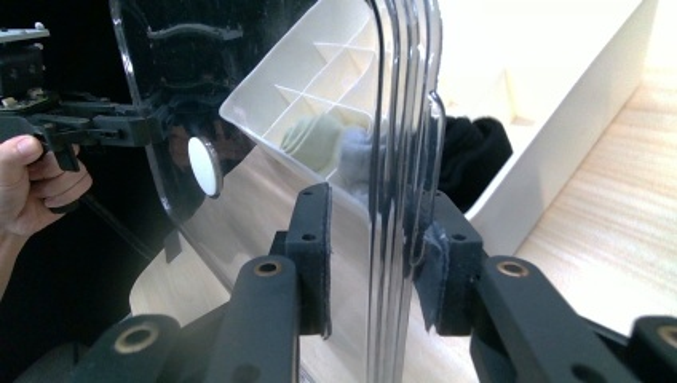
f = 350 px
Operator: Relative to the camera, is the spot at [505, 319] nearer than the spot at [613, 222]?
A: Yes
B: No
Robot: A
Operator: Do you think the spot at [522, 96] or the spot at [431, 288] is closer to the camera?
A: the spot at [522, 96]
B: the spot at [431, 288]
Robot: B
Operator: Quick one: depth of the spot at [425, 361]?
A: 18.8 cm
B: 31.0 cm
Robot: A
